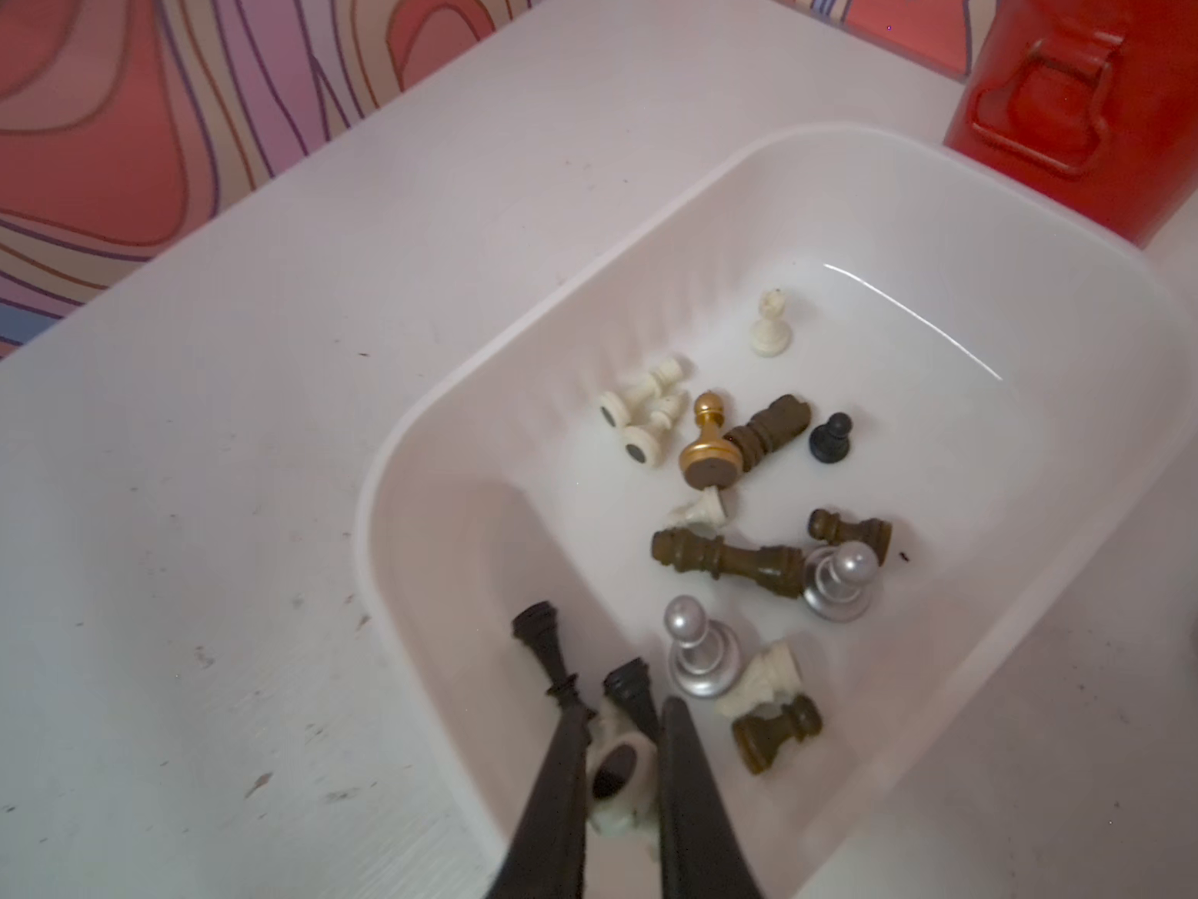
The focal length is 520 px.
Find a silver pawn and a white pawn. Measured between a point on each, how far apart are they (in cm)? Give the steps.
Silver pawn: pixel (703, 640), depth: about 17.9 cm
White pawn: pixel (769, 329), depth: about 24.2 cm
Difference across the image: about 11.9 cm
Depth difference = 24.2 - 17.9 = 6.3 cm
Total distance = sqrt(difference across the image^2 + depth difference^2) = sqrt(11.9^2 + 6.3^2) = 13.5 cm
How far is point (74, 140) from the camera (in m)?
0.338
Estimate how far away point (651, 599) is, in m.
0.203
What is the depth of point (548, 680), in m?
0.198
